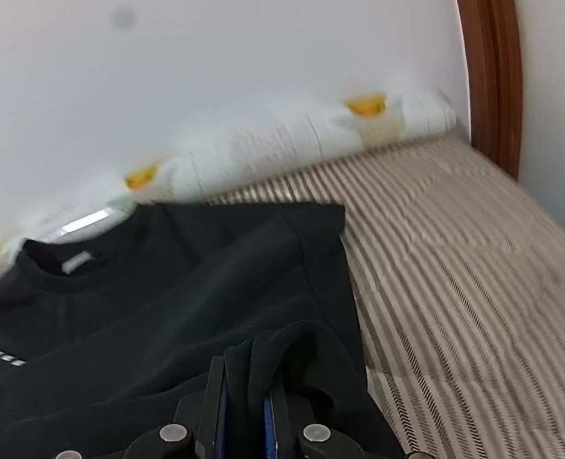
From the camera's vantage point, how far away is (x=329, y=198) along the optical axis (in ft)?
1.06

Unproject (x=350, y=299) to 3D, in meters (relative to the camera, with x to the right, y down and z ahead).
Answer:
(0.041, 0.041, 0.199)

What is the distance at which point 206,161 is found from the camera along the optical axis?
36.8cm

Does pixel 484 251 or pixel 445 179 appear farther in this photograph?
pixel 445 179

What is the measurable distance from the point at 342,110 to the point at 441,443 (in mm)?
332

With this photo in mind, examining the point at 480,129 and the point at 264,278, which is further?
the point at 480,129

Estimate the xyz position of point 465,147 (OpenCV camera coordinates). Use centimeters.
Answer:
(21.9, -10.4, 36.0)

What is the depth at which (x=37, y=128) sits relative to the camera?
0.34 metres

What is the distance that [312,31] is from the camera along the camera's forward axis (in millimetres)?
332

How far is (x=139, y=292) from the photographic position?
24.9 centimetres

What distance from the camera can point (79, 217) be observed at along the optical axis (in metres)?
0.36

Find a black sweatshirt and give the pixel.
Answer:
[138, 313]

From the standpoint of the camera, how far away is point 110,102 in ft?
1.12

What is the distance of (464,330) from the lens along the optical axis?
0.18m

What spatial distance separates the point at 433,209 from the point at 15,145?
48.8cm

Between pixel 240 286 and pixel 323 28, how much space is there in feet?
0.97

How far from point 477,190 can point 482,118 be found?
0.17 m

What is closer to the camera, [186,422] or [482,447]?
[186,422]

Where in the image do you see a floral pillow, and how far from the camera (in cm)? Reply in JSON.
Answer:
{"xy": [293, 147], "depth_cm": 35.3}
